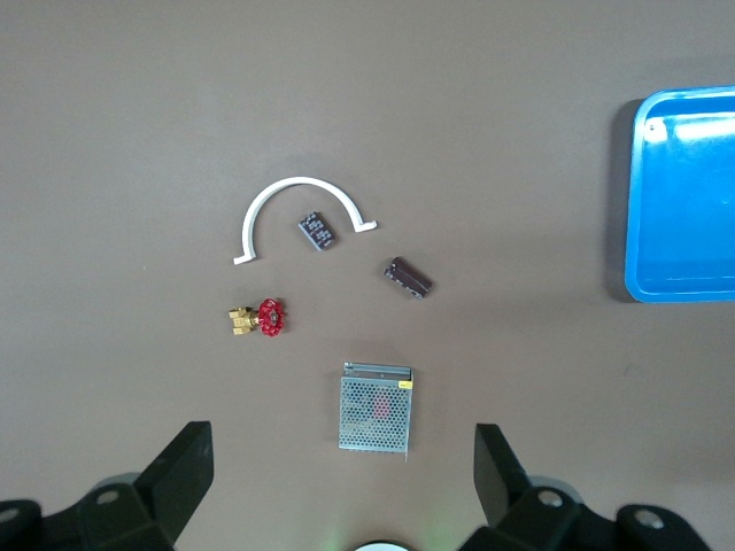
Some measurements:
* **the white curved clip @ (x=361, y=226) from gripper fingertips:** 44 centimeters.
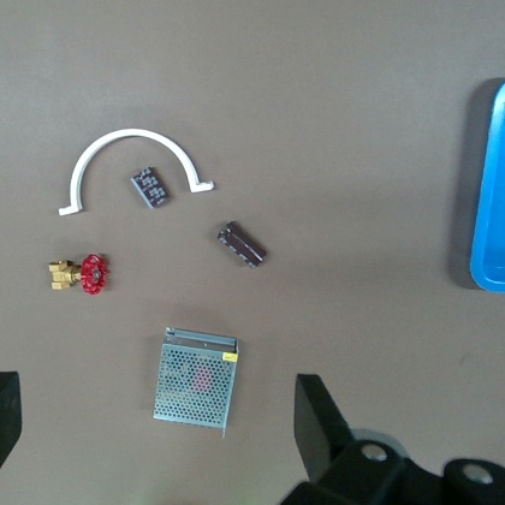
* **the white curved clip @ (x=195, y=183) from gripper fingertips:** 43 centimeters.
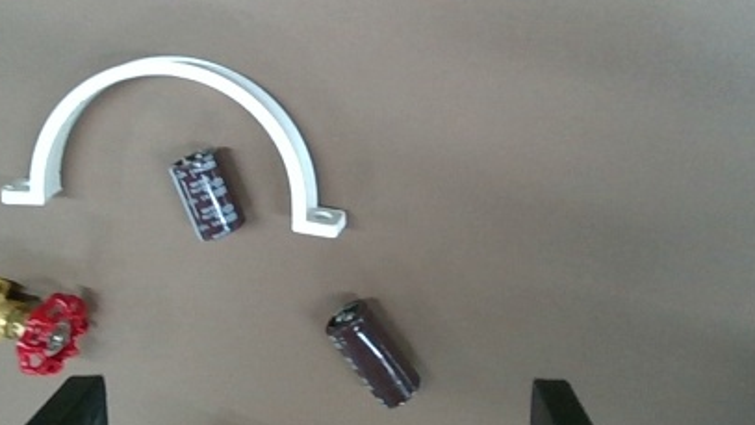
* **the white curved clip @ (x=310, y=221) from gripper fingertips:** 24 centimeters.
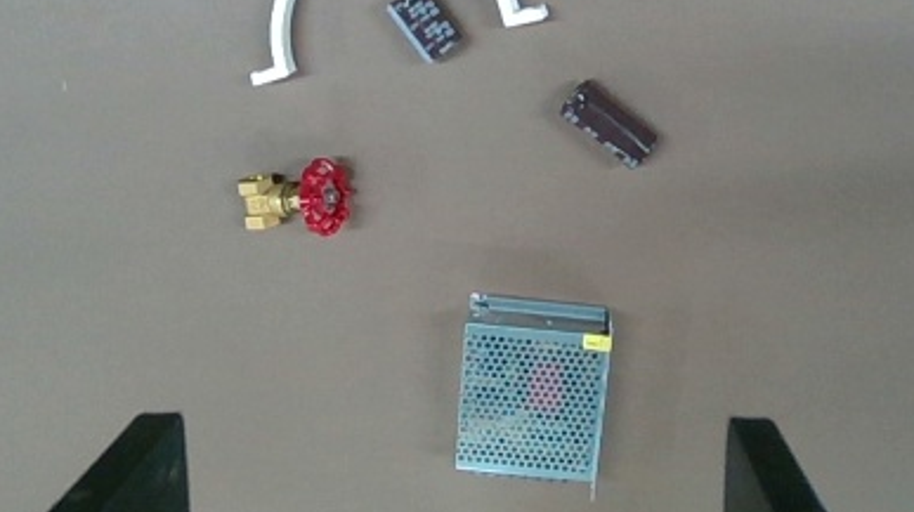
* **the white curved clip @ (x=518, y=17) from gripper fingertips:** 44 centimeters.
